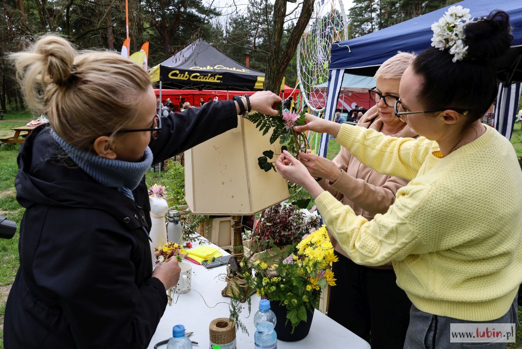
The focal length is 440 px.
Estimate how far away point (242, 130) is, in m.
1.348
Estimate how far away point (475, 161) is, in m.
1.004
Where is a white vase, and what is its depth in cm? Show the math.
Position in the image: (157, 224)
Edge pixels: (153, 268), (158, 197)
Apparent size = √((158 - 153)² + (268 - 197)²) = 71 px
Physical size ≈ 26.2 cm
Distance from the camera = focal length × physical size / apparent size = 440 × 26.2 / 71 = 162.4 cm
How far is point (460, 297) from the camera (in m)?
1.051
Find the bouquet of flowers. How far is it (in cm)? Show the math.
Position in the image: (297, 276)
Edge pixels: (273, 300), (330, 243)
Apparent size = √((330 - 273)² + (300 - 243)²) = 81 px
Physical size ≈ 22.8 cm
Distance from the camera = focal length × physical size / apparent size = 440 × 22.8 / 81 = 123.9 cm
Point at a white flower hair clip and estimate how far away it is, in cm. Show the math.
Position in the image: (451, 31)
Edge pixels: (451, 60), (454, 6)
Apparent size = √((454 - 451)² + (60 - 6)²) = 54 px
Physical size ≈ 12.3 cm
Distance from the camera = focal length × physical size / apparent size = 440 × 12.3 / 54 = 100.2 cm
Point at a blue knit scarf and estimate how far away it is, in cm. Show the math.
Position in the image: (109, 167)
Edge pixels: (50, 133), (141, 178)
Apparent size = √((141 - 50)² + (178 - 133)²) = 102 px
Physical size ≈ 21.9 cm
Distance from the camera = focal length × physical size / apparent size = 440 × 21.9 / 102 = 94.5 cm
